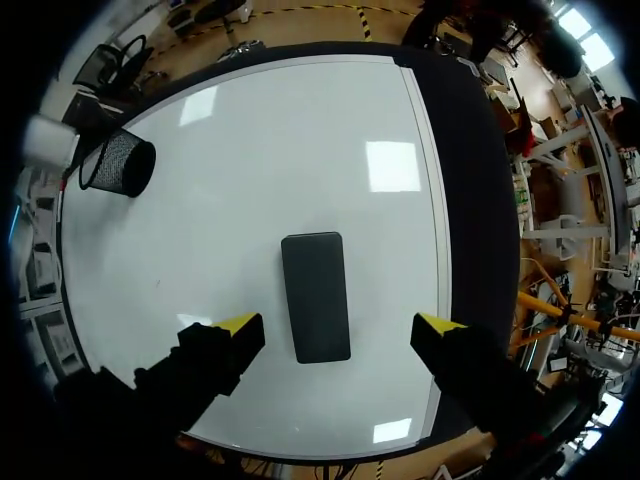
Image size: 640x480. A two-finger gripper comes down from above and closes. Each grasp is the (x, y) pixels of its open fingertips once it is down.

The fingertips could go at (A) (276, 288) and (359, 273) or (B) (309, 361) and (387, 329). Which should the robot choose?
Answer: A

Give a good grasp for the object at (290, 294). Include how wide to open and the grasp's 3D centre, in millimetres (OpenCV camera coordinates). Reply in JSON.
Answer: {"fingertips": [[281, 297], [356, 291]], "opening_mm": 69, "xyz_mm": [-13, 49, 187]}

